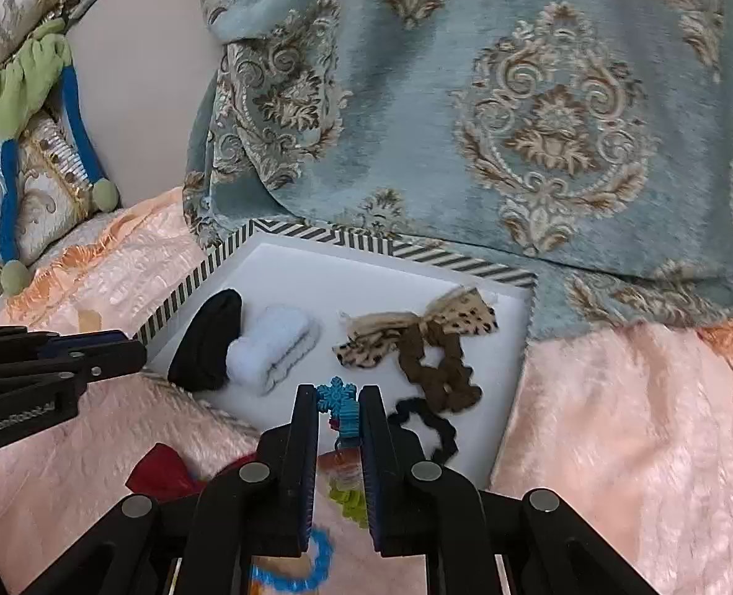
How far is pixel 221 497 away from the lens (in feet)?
0.218

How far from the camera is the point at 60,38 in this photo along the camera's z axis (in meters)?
0.499

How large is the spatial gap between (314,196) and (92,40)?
63.3 cm

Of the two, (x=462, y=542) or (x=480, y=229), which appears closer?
(x=462, y=542)

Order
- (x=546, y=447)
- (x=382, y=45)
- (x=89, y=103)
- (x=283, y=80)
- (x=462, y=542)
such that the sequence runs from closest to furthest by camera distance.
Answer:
(x=462, y=542), (x=546, y=447), (x=382, y=45), (x=283, y=80), (x=89, y=103)

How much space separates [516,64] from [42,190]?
84.4 cm

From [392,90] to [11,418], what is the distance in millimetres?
415

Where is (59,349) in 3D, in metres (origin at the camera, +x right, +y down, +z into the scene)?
(-0.156, 0.027, 0.148)

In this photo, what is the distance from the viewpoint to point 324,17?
0.372 m

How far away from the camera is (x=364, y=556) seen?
20.3cm

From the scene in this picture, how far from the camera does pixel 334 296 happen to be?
38.2 cm

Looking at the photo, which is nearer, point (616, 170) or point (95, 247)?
point (616, 170)

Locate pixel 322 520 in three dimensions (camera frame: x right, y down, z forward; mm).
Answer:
(-27, 149, 224)

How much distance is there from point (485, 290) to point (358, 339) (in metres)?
0.144

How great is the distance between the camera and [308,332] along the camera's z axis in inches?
12.68

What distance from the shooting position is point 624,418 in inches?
9.93

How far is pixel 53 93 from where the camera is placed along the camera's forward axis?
1.821ft

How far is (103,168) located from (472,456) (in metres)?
0.878

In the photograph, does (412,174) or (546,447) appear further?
(412,174)

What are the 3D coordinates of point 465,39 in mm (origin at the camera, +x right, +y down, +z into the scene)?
(108, -264, 320)

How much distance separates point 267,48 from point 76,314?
41.4 cm

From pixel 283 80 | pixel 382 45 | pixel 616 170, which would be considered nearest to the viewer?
pixel 616 170

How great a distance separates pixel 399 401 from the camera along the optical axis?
0.279 m
